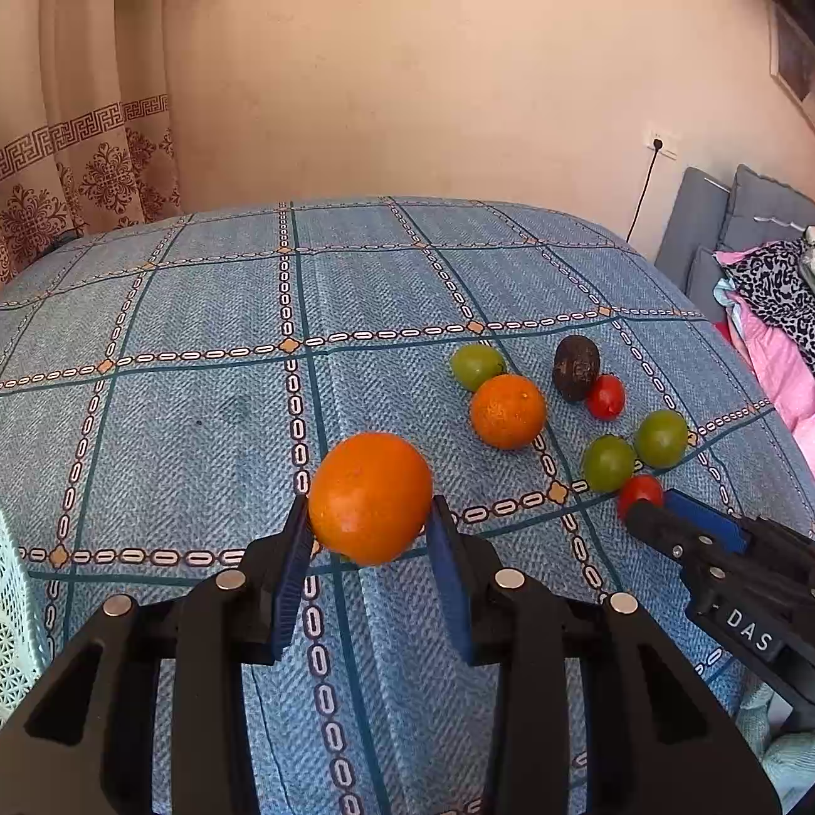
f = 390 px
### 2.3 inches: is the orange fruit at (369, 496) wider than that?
Nope

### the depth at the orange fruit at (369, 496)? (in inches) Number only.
3.9

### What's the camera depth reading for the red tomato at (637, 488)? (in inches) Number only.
6.1

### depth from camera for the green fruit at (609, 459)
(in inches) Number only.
6.5

